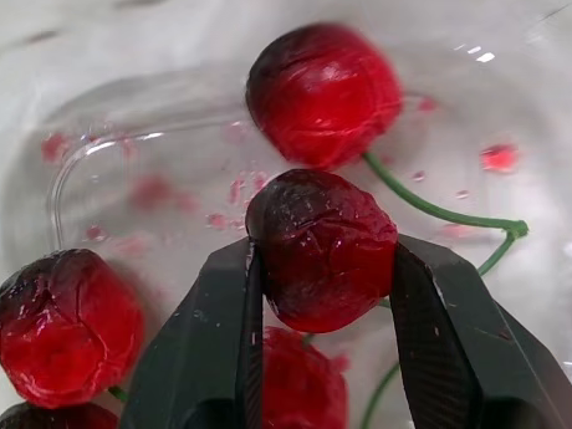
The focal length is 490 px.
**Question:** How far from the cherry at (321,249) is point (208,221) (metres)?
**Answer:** 0.045 metres

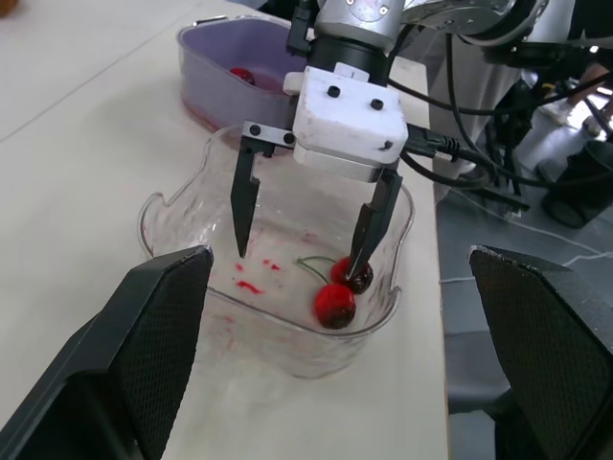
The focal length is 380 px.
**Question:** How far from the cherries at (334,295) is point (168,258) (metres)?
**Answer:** 0.181 metres

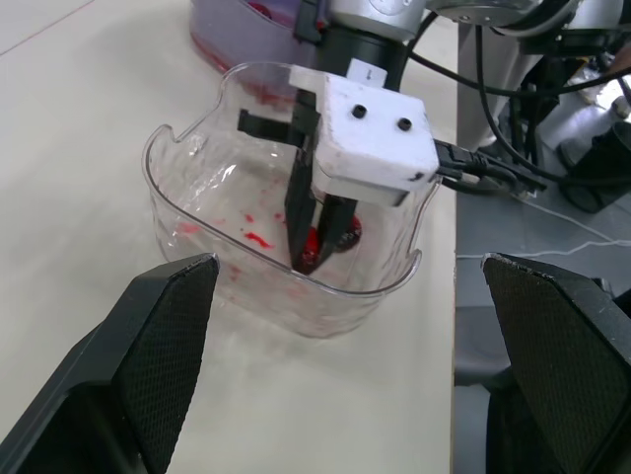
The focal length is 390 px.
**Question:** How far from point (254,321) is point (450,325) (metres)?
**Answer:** 0.127 metres

